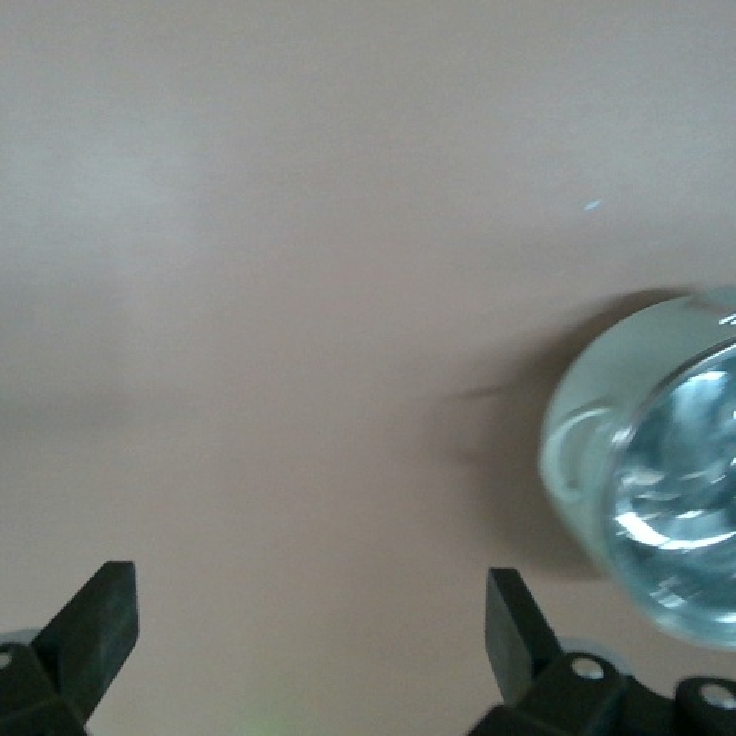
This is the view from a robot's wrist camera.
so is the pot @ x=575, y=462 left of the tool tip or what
no

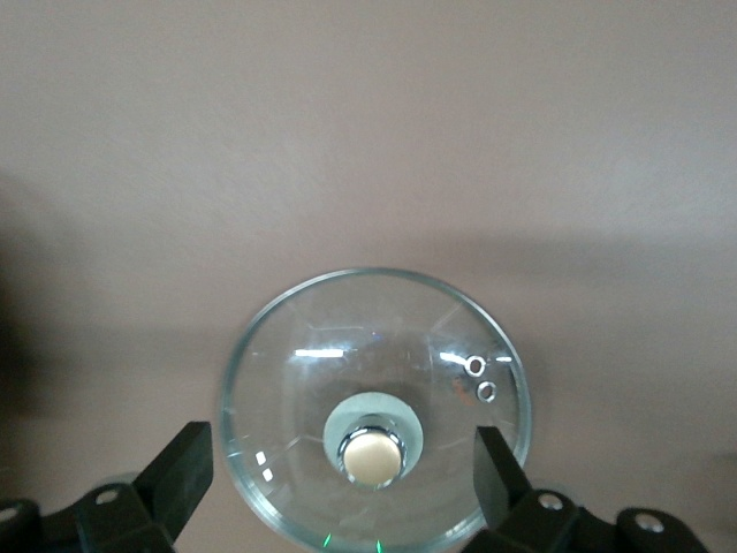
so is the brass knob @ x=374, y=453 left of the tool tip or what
no

